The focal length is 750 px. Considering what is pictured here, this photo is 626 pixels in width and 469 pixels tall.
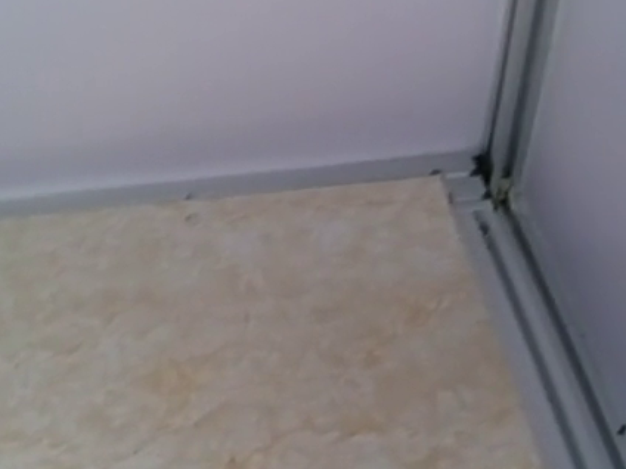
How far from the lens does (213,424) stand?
0.446 meters

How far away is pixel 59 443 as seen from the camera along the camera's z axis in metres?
0.436

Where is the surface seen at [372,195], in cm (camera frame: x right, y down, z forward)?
(4.7, -3.0, 58.5)

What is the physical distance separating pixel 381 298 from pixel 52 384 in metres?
0.225

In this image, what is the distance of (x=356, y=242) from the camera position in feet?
1.803

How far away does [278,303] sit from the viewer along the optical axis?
511 millimetres

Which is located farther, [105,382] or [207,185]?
[207,185]

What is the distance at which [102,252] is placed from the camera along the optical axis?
1.792ft

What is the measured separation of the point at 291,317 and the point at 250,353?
0.127 feet

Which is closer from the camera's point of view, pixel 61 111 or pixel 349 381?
pixel 349 381

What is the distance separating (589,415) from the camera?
449mm

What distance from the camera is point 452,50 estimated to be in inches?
22.36

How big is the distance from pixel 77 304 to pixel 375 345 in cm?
20.8

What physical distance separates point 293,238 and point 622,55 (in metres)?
0.263

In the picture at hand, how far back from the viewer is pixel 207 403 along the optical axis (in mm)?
456

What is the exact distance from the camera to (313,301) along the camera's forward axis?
0.512 metres

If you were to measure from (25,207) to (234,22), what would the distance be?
0.227 m

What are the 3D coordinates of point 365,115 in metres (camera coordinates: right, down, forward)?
(0.042, -0.096, 0.602)

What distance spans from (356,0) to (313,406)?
0.934 feet

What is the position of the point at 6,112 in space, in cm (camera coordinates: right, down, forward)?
(-23.5, -9.2, 55.1)

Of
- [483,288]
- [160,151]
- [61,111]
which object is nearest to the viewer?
[483,288]

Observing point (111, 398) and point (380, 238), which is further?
point (380, 238)

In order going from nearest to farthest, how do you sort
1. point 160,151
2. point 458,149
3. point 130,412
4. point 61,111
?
point 130,412 < point 61,111 < point 160,151 < point 458,149
